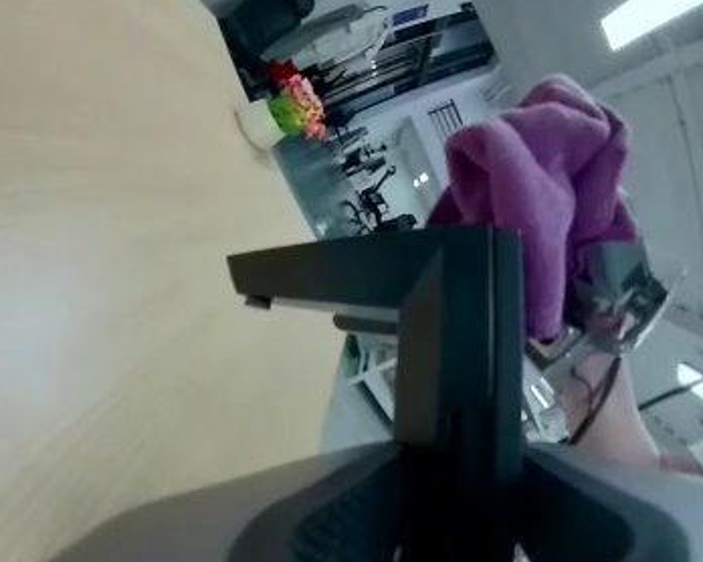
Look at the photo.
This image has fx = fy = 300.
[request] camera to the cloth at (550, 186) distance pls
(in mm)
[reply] About 99 mm.
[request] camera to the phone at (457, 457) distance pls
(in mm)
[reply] About 73 mm.
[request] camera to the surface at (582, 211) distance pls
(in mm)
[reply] About 109 mm.
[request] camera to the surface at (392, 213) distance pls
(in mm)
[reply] About 5171 mm.
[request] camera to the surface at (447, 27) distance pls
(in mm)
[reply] About 3818 mm.
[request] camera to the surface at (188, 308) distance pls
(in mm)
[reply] About 327 mm.
